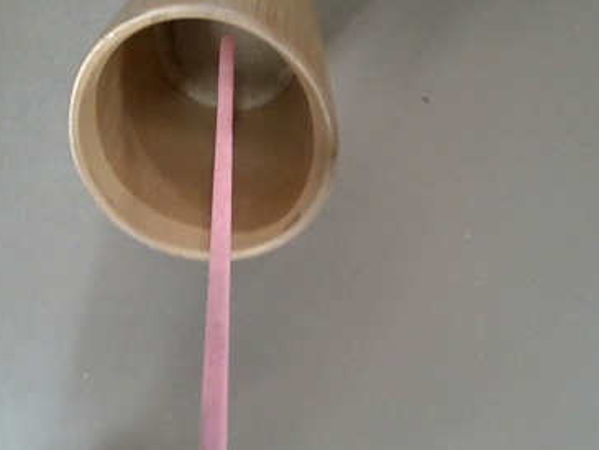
Relative to the camera, is the spot at pixel (343, 235) farther off than the orange-brown cup at (202, 105)?
=> Yes.
